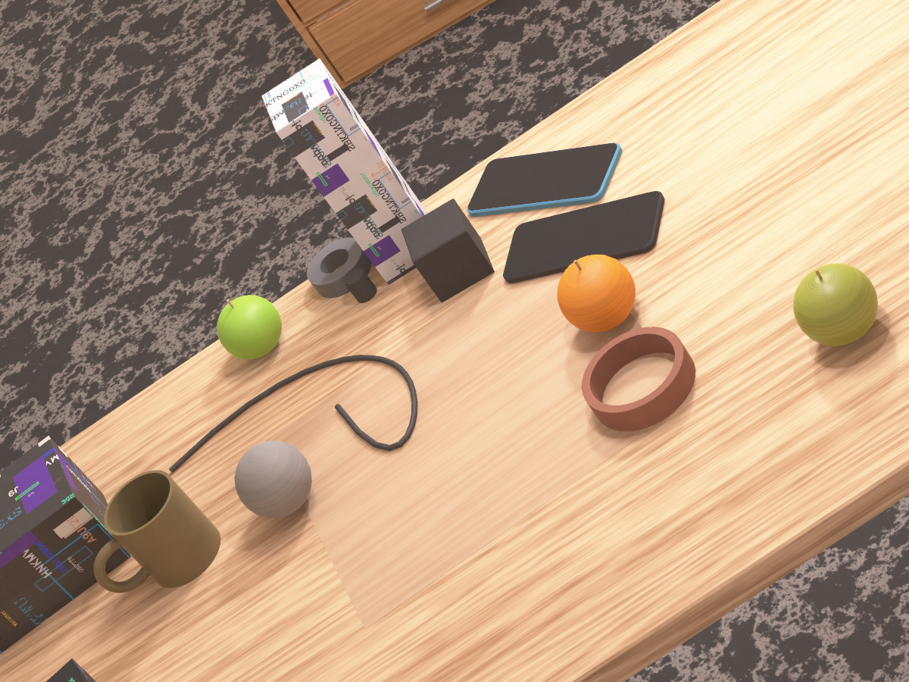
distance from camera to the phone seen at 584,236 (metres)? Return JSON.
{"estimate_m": 1.95}
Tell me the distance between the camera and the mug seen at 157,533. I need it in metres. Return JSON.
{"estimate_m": 1.86}
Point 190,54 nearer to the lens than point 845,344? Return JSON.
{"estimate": false}
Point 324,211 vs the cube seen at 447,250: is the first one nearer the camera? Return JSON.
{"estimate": false}
